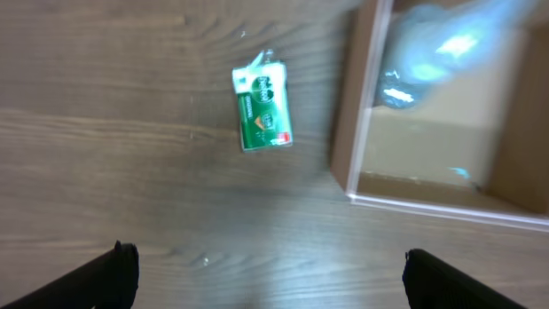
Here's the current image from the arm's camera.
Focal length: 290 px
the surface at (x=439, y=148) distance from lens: 34 centimetres
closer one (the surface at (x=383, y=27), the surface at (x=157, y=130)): the surface at (x=383, y=27)
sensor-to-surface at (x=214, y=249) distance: 37 centimetres
